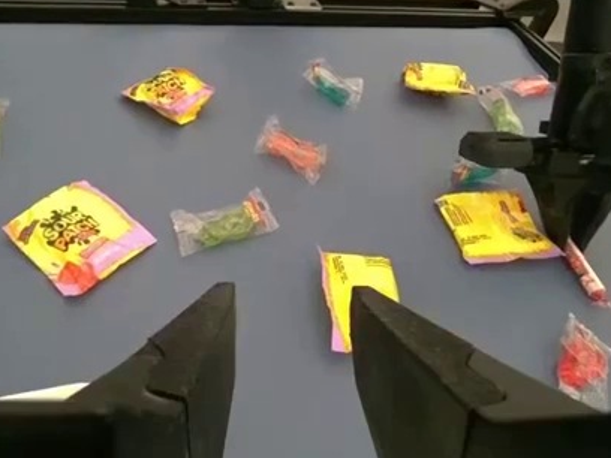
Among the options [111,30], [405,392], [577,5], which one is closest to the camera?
[405,392]

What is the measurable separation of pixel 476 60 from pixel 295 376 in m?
0.495

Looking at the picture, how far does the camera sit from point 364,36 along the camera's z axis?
0.618 m

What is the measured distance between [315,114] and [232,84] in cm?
9.2

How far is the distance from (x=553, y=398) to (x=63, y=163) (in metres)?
0.395

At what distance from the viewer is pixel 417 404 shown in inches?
3.00

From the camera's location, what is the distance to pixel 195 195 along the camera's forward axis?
386mm

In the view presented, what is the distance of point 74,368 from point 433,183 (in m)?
0.333

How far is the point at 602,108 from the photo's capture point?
34.9 cm

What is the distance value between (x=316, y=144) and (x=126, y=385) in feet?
1.350

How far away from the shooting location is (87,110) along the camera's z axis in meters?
0.426

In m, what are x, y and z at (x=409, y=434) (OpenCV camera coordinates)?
(0.016, 0.032, 0.079)

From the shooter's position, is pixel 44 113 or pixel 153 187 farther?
pixel 44 113

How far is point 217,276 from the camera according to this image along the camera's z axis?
340 millimetres

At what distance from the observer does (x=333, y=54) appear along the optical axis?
57.3 cm

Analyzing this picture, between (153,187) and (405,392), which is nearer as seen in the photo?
(405,392)

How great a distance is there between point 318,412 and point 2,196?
275 millimetres

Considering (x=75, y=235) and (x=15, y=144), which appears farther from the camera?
(x=15, y=144)

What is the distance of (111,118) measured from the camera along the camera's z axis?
1.394 feet

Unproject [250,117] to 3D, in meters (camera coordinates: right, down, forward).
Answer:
(-0.054, -0.108, 0.467)

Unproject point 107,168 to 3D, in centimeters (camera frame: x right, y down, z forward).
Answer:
(-16.4, -5.0, 38.4)

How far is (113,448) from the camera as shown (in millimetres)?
34

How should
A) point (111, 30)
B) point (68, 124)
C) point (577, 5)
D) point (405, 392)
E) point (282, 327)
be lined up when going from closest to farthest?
1. point (405, 392)
2. point (282, 327)
3. point (577, 5)
4. point (68, 124)
5. point (111, 30)
